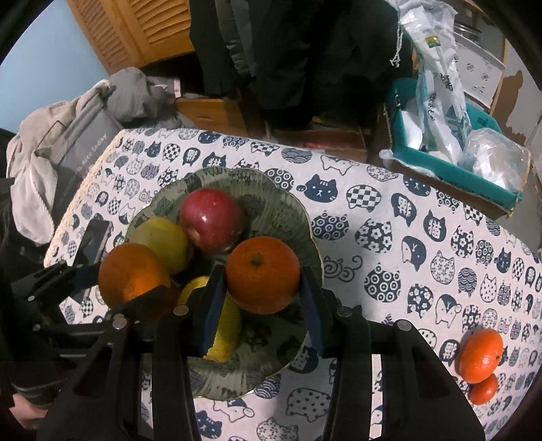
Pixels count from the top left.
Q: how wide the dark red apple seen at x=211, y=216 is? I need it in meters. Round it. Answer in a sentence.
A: The dark red apple seen at x=211, y=216 is roughly 0.07 meters across.
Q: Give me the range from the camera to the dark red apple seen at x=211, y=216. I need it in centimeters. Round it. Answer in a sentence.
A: The z-distance from the camera to the dark red apple seen at x=211, y=216 is 19 centimeters.
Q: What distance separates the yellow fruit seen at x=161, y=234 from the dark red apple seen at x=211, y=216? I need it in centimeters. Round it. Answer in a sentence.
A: The real-world distance between the yellow fruit seen at x=161, y=234 and the dark red apple seen at x=211, y=216 is approximately 6 centimeters.
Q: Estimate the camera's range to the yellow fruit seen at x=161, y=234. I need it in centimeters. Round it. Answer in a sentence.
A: The camera sees the yellow fruit seen at x=161, y=234 at a depth of 20 centimeters.
